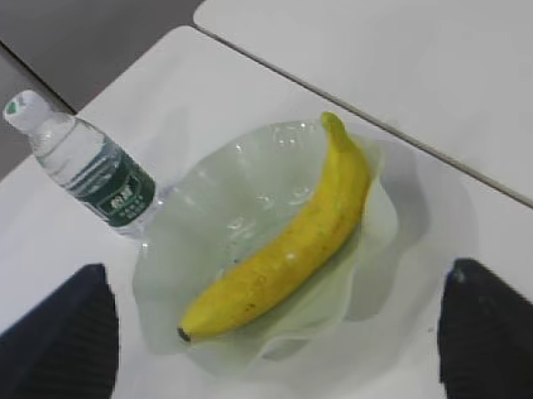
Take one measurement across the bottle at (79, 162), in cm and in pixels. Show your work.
True size ≈ 5.9 cm
Endpoints: (61, 186), (102, 134)
Apparent size = √((102 - 61)² + (186 - 134)²) = 66 px
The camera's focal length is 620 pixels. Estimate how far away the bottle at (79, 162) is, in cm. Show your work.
Depth = focal length × true size / apparent size = 620 × 5.9 / 66 = 55.4 cm
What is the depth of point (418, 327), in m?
0.425
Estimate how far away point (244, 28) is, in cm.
79.2
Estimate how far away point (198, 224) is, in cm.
54.6
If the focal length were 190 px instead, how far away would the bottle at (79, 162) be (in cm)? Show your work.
Depth = focal length × true size / apparent size = 190 × 5.9 / 66 = 17.0 cm
